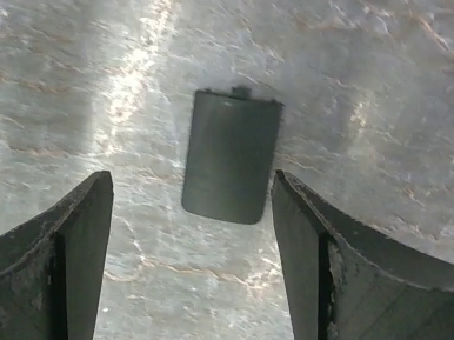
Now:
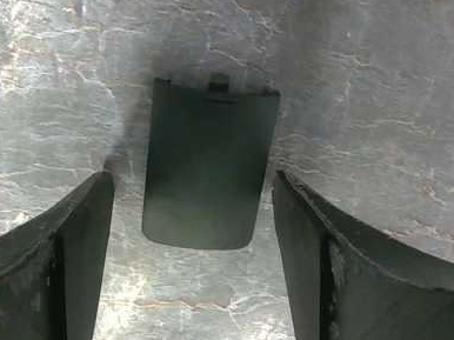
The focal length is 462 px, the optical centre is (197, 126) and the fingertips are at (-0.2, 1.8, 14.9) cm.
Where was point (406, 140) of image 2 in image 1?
[384, 147]
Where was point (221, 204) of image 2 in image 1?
[239, 186]
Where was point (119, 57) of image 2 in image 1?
[174, 75]
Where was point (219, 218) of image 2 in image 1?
[238, 198]
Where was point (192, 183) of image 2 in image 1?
[218, 168]
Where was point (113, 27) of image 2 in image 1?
[171, 55]
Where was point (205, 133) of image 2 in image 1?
[226, 129]
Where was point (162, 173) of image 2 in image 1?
[198, 160]
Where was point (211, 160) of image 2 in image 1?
[231, 150]
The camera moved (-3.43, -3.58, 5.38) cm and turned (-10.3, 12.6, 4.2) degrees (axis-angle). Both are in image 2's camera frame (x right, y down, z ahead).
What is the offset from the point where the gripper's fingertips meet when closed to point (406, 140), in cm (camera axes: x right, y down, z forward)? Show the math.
Match in image 1: (384, 147)
Lens distortion: small
With the camera's turn undone = (384, 147) rotated by (10.3, -12.6, -4.2) degrees = (273, 55)
Parallax in x = 273 - 406 = -133 px
Pixels from centre = 273 - 197 = 76 px
Depth = (focal length * move right - pixels from centre * move ahead) / parallax = (462 * (-3.43) - 76 * 5.38) / (-133) = (-1584.66 - 408.88) / (-133) = -1993.54 / (-133) = 15.0 cm
Right of the camera = (x - centre x) * depth / focal length = (406 - 197) * 15.0 / 462 = 6.8 cm
Down from the camera = (y - centre y) * depth / focal length = (140 - 126) * 15.0 / 462 = 0.5 cm
From the fingertips = (right, down, depth) - fingertips = (6.8, 0.5, 15.0) - (-0.2, 1.8, 14.9) = (7.0, -1.3, 0.1) cm
Would the fingertips close on that exact spot? no
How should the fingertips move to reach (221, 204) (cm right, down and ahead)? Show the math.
Match in image 1: (239, 186)
Lens distortion: small
With the camera's turn undone = (239, 186) rotated by (10.3, -12.6, -4.2) degrees = (138, 103)
Parallax in y = 103 - 204 = -101 px
Pixels from centre = 103 - 126 = -23 px
Depth = (focal length * move down - pixels from centre * move ahead) / parallax = (462 * (-3.58) - (-23) * 5.38) / (-101) = (-1653.96 - (-123.74)) / (-101) = -1530.22 / (-101) = 15.2 cm
Right of the camera = (x - centre x) * depth / focal length = (221 - 197) * 15.2 / 462 = 0.8 cm
Down from the camera = (y - centre y) * depth / focal length = (204 - 126) * 15.2 / 462 = 2.6 cm
From the fingertips = (right, down, depth) - fingertips = (0.8, 2.6, 15.2) - (-0.2, 1.8, 14.9) = (1.0, 0.8, 0.3) cm
Would the fingertips close on that exact spot? yes
